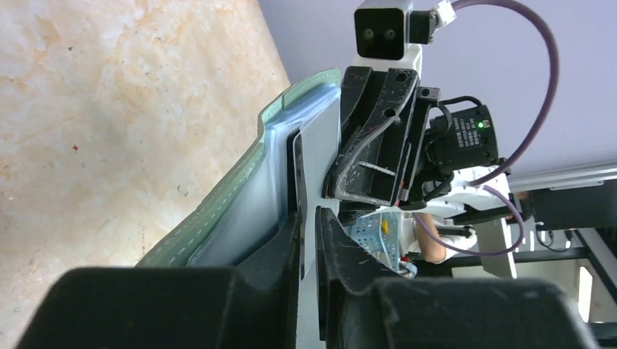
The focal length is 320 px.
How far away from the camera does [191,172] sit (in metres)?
0.361

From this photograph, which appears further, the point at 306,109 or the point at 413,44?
the point at 413,44

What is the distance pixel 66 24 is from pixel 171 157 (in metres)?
0.140

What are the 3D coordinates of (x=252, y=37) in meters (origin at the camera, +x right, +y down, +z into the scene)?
(-0.097, -0.238, 0.553)

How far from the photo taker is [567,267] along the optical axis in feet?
12.319

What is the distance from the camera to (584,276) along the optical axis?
3.652 metres

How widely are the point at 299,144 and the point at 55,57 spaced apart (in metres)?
0.235

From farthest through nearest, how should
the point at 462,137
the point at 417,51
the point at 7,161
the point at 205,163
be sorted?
1. the point at 205,163
2. the point at 462,137
3. the point at 417,51
4. the point at 7,161

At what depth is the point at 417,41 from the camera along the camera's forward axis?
0.253m

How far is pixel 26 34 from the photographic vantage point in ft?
0.753

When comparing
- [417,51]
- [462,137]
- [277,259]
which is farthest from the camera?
[462,137]

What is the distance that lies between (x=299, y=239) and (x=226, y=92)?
36.7 cm

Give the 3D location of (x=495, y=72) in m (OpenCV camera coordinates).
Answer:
(0.371, -0.203, 0.624)

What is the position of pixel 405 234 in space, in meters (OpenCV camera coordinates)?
(0.432, 0.270, 1.425)

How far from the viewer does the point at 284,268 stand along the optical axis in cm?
8.4

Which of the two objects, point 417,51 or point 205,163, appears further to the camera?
point 205,163

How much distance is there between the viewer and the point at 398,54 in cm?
25.7

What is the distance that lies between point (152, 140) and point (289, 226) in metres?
0.247

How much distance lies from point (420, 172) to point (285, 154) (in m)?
0.252

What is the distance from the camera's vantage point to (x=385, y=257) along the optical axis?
845 millimetres

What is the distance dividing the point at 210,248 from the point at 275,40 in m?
0.675

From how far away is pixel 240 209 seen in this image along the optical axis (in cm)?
10.5

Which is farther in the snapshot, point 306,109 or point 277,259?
point 306,109
